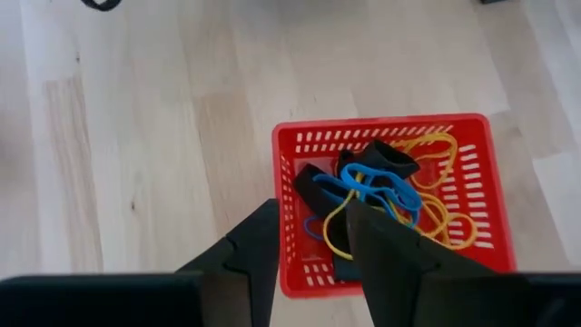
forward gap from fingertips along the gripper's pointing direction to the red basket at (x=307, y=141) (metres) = 0.120
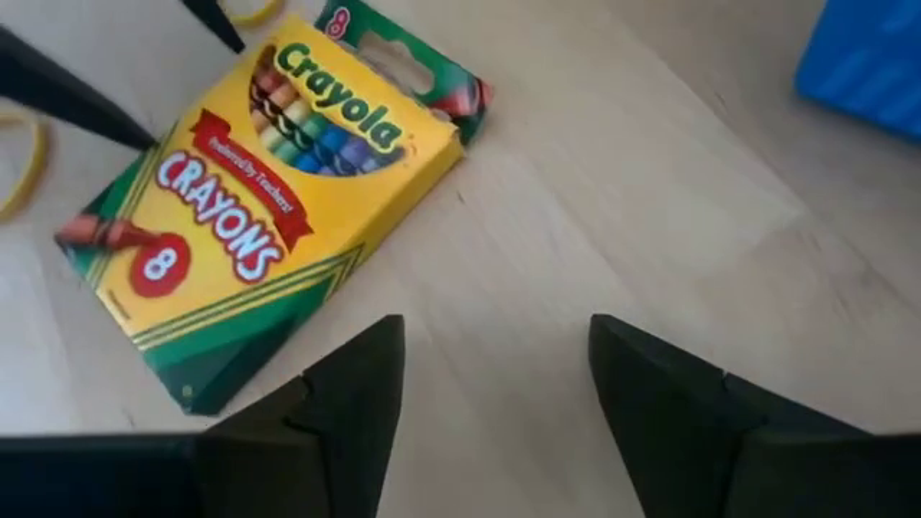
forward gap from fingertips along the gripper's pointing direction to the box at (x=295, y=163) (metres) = 0.032
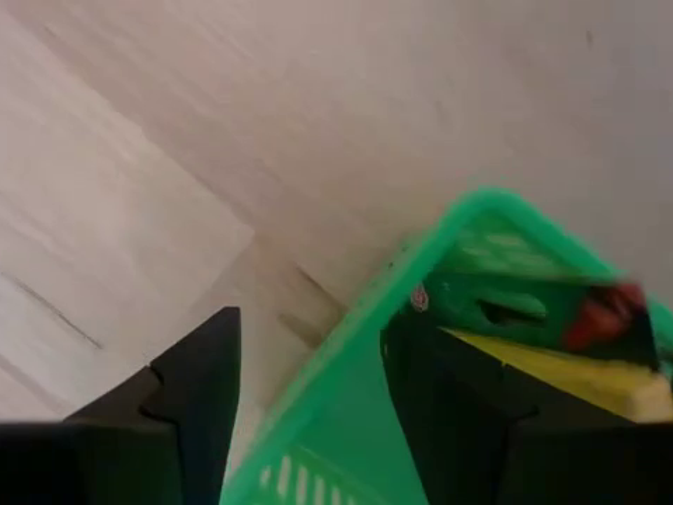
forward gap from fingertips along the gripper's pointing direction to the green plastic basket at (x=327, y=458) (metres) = 0.031
